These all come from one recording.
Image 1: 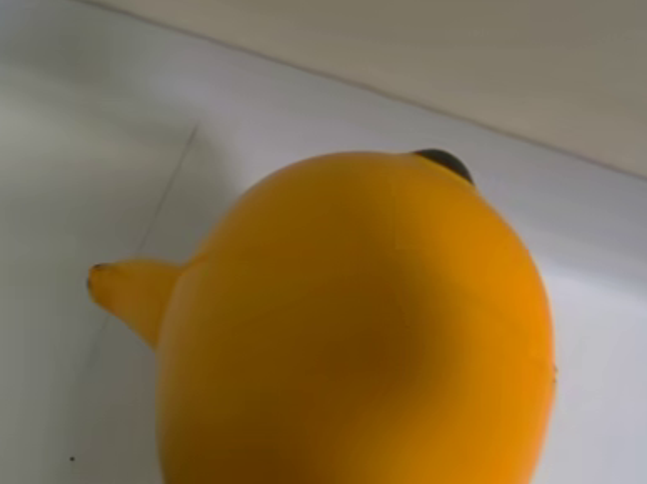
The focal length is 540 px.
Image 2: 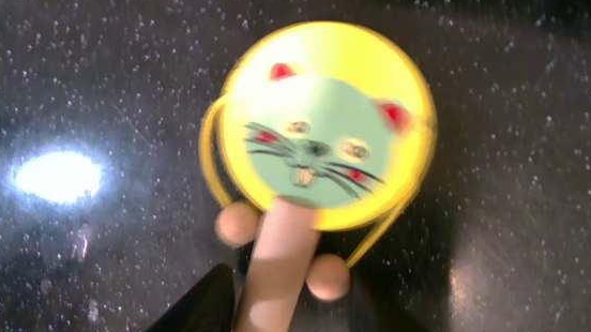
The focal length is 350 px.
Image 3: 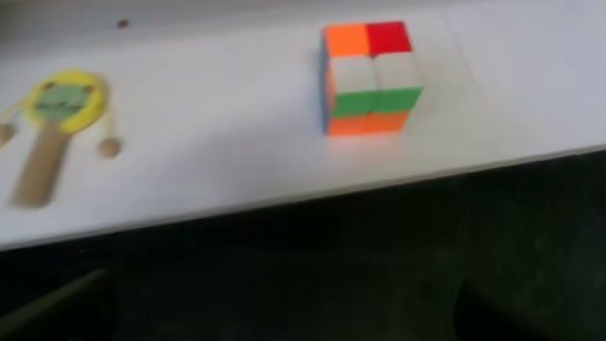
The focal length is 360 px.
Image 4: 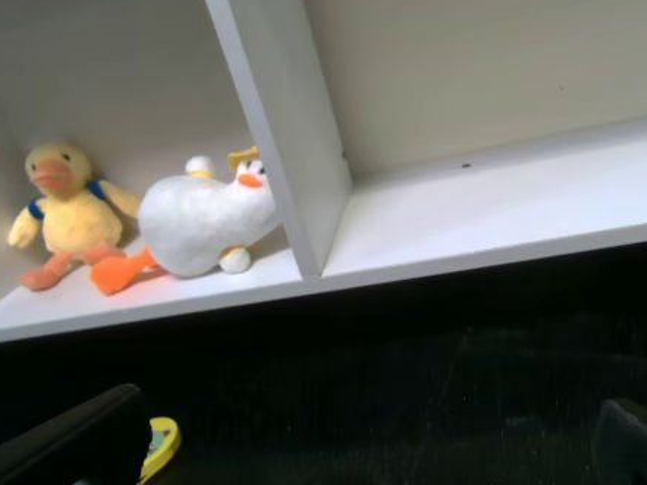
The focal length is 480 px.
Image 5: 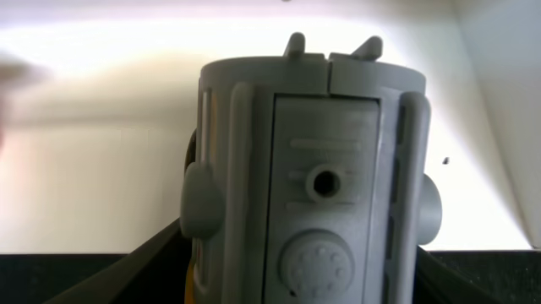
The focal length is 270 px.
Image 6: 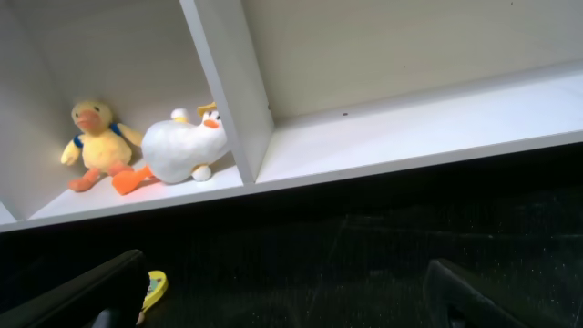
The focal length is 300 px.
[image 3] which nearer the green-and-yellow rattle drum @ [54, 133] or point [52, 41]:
The green-and-yellow rattle drum @ [54, 133].
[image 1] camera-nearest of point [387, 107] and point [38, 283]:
Point [38, 283].
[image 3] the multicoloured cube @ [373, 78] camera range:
211 millimeters.
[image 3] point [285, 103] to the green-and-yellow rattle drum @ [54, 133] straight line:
158 millimeters.
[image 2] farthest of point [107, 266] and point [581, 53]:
Point [107, 266].
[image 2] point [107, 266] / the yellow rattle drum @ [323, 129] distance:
81 millimeters.
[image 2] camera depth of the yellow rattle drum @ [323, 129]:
82 millimeters.
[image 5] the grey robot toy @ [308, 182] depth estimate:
53 millimeters.
